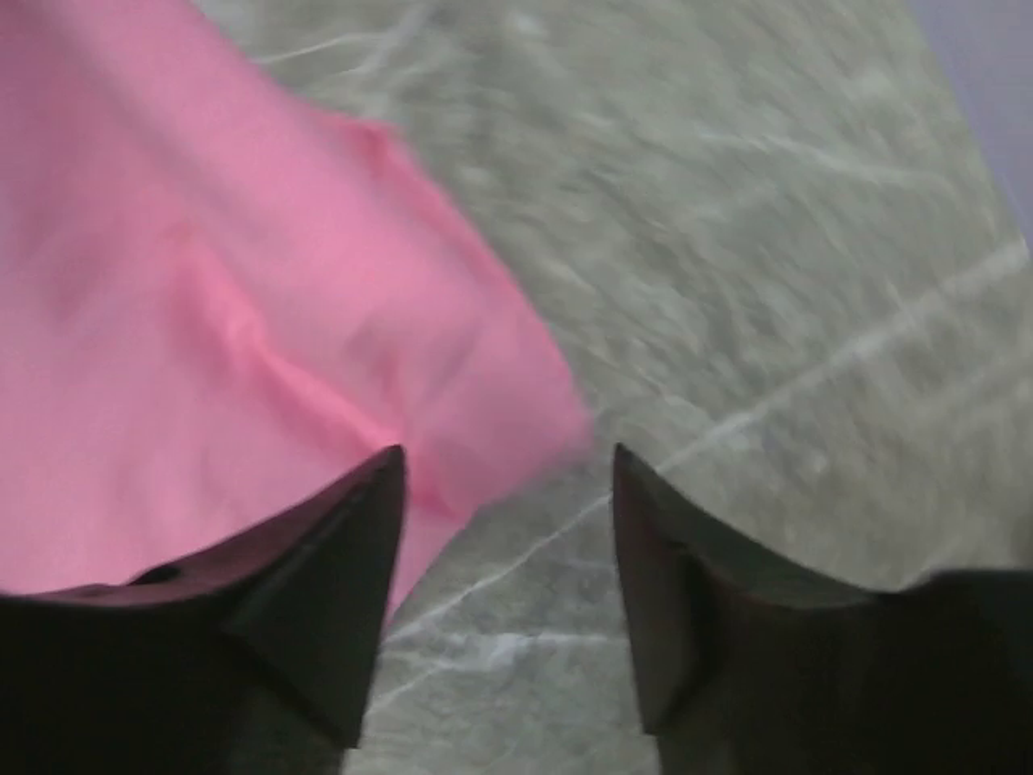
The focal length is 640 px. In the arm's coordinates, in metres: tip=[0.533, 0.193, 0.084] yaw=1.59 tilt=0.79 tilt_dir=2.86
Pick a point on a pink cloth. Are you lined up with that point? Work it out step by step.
Pink cloth: at (246, 299)
Spot straight below the gripper: (458, 414)
Offset right in the picture ~ -0.060 m
Offset up in the picture ~ 0.038 m
Picture right, in the arm's axes = (cos(yaw), sin(yaw)) = (cos(1.59), sin(1.59)) = (-0.019, 1.000)
Picture up, in the arm's axes = (-sin(yaw), cos(yaw)) = (-1.000, -0.019)
Move = offset right * picture right + offset up * picture up = -0.060 * (-0.019, 1.000) + 0.038 * (-1.000, -0.019) = (-0.037, -0.061) m
New position = tip + move = (0.533, 0.193) + (-0.037, -0.061) = (0.496, 0.132) m
Length of the move = sqrt((-0.037)**2 + (-0.061)**2) = 0.071 m
Lined up (within 0.02 m)? 0.071 >= 0.02, so no
